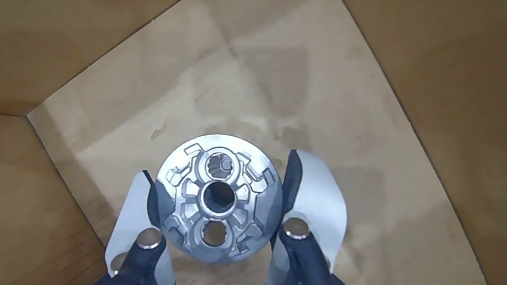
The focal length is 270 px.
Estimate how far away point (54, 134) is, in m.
0.177
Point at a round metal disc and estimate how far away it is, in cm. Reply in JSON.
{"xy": [219, 178], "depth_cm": 11.0}
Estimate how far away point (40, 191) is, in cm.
16.0
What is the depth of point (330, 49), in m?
0.155
